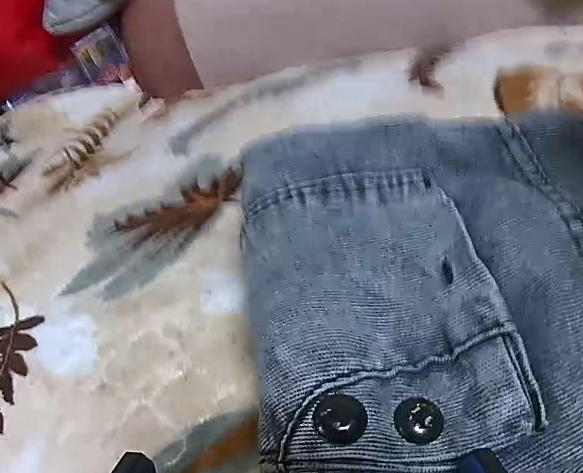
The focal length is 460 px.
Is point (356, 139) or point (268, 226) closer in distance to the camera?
point (268, 226)

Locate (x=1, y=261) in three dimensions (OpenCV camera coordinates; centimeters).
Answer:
(-21.1, 0.7, 28.6)

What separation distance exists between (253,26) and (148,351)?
1.484 ft

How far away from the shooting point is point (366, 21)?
0.513 metres

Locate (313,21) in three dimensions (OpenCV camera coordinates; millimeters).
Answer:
(24, -268, 518)

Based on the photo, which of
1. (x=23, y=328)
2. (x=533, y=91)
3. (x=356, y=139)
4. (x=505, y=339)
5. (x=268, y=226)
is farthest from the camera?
(x=533, y=91)

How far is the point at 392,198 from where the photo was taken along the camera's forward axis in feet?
0.568

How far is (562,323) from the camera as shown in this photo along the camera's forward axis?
0.115 meters

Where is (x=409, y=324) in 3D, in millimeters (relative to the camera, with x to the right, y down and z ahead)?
(34, 25, 128)

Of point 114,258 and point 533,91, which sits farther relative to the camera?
point 533,91

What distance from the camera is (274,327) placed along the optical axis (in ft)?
0.449

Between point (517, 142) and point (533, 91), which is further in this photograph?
point (533, 91)

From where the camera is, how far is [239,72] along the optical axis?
55.4 cm

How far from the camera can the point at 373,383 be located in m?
0.113

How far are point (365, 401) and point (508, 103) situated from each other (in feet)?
0.999

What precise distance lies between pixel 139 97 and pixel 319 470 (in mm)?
562

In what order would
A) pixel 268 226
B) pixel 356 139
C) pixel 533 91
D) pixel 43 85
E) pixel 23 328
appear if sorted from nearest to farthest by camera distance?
pixel 268 226 < pixel 356 139 < pixel 23 328 < pixel 533 91 < pixel 43 85

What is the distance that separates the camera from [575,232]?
141 millimetres

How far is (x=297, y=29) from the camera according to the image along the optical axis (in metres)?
0.524

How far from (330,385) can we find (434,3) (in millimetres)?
530

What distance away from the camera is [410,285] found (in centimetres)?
13.9

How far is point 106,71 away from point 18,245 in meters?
0.358

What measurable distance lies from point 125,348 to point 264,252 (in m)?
0.097
